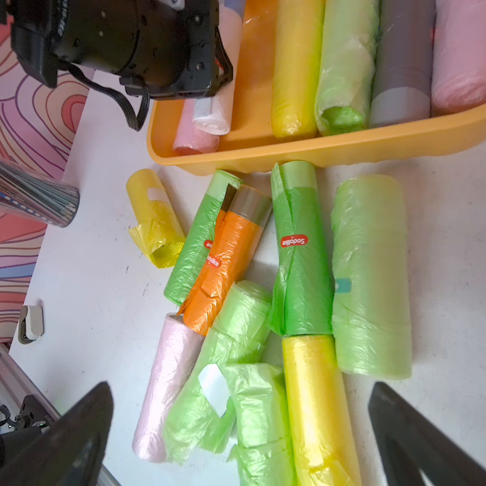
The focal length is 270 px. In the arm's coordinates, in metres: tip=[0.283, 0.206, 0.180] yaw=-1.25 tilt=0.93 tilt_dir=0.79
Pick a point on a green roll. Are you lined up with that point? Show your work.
Green roll: pixel (370, 318)
Going straight down, the gripper lands at: (336, 369)
Error right in the picture ≈ 0.031 m
Error up in the picture ≈ 0.033 m
Picture right, in the arm's axes = (cos(yaw), sin(yaw)) = (cos(-1.25), sin(-1.25)) = (0.315, -0.949)
Picture up, in the arm's axes = (-sin(yaw), cos(yaw)) = (0.949, 0.315)
Move = error right × picture right + error up × picture up = 0.031 × (0.315, -0.949) + 0.033 × (0.949, 0.315) = (0.041, -0.019) m
New position = tip + move = (0.283, 0.206) + (0.041, -0.019) = (0.324, 0.187) m
Distance to move = √(0.041² + (-0.019)²) = 0.045 m
Lined up (within 0.02 m)? 0.045 ≥ 0.02, so no
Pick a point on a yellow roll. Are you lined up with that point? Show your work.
Yellow roll: pixel (324, 446)
Going straight down, the gripper lands at: (336, 369)
Error right in the picture ≈ -0.012 m
Error up in the picture ≈ -0.048 m
Picture right, in the arm's axes = (cos(yaw), sin(yaw)) = (cos(-1.25), sin(-1.25)) = (0.315, -0.949)
Picture up, in the arm's axes = (-sin(yaw), cos(yaw)) = (0.949, 0.315)
Move = error right × picture right + error up × picture up = -0.012 × (0.315, -0.949) + (-0.048) × (0.949, 0.315) = (-0.049, -0.004) m
New position = tip + move = (0.283, 0.206) + (-0.049, -0.004) = (0.234, 0.202) m
Distance to move = √((-0.049)² + (-0.004)²) = 0.049 m
Lined up (within 0.02 m)? 0.049 ≥ 0.02, so no
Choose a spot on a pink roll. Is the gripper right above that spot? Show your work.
Pink roll: pixel (178, 350)
Going straight down, the gripper lands at: (336, 369)
Error right in the picture ≈ -0.154 m
Error up in the picture ≈ 0.011 m
Picture right, in the arm's axes = (cos(yaw), sin(yaw)) = (cos(-1.25), sin(-1.25)) = (0.315, -0.949)
Picture up, in the arm's axes = (-sin(yaw), cos(yaw)) = (0.949, 0.315)
Move = error right × picture right + error up × picture up = -0.154 × (0.315, -0.949) + 0.011 × (0.949, 0.315) = (-0.038, 0.150) m
New position = tip + move = (0.283, 0.206) + (-0.038, 0.150) = (0.245, 0.356) m
Distance to move = √((-0.038)² + 0.150²) = 0.155 m
Lined up (within 0.02 m)? 0.155 ≥ 0.02, so no
